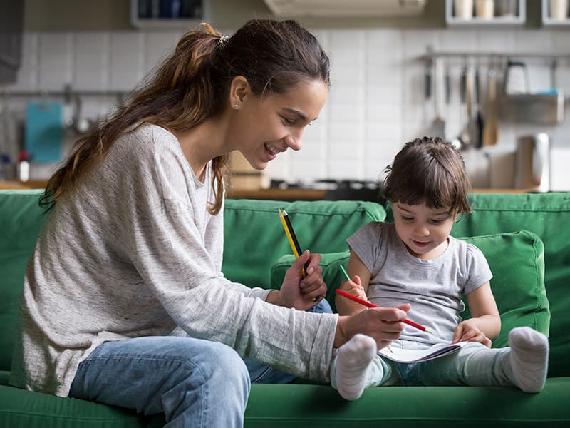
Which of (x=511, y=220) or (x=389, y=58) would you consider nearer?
(x=511, y=220)

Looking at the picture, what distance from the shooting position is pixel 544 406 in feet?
4.42

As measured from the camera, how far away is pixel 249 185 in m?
4.29

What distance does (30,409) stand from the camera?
54.4 inches

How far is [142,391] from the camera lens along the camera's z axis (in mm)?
1350

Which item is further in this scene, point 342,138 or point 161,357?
point 342,138

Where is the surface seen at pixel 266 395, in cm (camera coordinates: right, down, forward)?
(-3, 34, 142)

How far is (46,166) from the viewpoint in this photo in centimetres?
491

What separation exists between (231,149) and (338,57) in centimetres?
324

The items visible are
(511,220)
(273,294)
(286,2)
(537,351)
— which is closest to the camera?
(537,351)

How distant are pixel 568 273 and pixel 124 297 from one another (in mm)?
1111

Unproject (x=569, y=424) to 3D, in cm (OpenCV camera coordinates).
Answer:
(50, 37, 134)

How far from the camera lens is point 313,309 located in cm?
168

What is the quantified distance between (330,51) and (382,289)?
3141 millimetres

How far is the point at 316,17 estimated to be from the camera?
471 centimetres

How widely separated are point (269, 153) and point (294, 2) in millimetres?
3050

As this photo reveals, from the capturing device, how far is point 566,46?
4535mm

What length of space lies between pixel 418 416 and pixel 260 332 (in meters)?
0.32

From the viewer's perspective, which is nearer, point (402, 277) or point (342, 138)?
point (402, 277)

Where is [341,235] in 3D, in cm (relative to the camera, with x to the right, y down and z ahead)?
(15, 6, 204)

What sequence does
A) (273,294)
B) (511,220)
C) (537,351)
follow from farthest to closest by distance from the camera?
1. (511,220)
2. (273,294)
3. (537,351)

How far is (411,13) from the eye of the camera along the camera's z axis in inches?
181

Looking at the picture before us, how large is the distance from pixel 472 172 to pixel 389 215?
256cm
